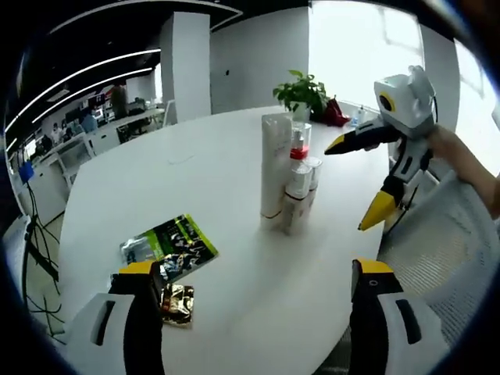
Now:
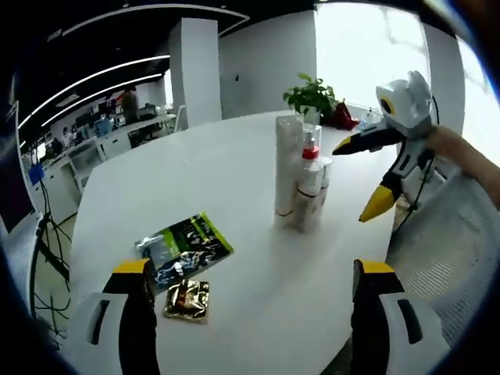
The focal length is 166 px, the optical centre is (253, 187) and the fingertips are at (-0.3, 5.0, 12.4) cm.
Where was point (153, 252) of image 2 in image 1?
[137, 255]
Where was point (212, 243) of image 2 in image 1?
[196, 245]
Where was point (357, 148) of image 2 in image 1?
[351, 147]
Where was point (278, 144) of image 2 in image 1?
[264, 143]
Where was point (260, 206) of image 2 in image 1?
[246, 208]
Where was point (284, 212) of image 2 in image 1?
[271, 214]
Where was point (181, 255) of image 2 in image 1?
[165, 258]
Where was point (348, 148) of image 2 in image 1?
[341, 147]
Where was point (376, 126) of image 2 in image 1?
[372, 124]
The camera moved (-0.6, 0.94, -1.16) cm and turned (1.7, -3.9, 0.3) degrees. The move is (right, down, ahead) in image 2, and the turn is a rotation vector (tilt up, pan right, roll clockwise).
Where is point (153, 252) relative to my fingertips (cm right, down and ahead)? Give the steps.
In image 1: (137, 255)
Lens distortion: too large to triangulate
Depth ≈ 23.3 cm
Right of the camera ≈ -17.4 cm
Down from the camera ≈ 11.2 cm
Offset = (right, down, depth) − fingertips = (-17.4, 11.2, 23.3) − (-0.3, 5.0, 12.4) = (-17.1, 6.2, 10.9) cm
Between the fingers? no
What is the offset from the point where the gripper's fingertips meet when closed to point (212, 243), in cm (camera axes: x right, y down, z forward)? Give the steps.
In image 1: (196, 245)
Lens distortion: small
With the camera's turn undone = (196, 245) rotated by (-1.7, 3.9, -0.3) degrees = (208, 250)
Disparity in y = 250 − 243 = 7 px, too small to triangulate
Depth ≈ 26.0 cm
Right of the camera ≈ -6.9 cm
Down from the camera ≈ 9.3 cm
Offset = (right, down, depth) − fingertips = (-6.9, 9.3, 26.0) − (-0.3, 5.0, 12.4) = (-6.6, 4.3, 13.6) cm
Between the fingers? no
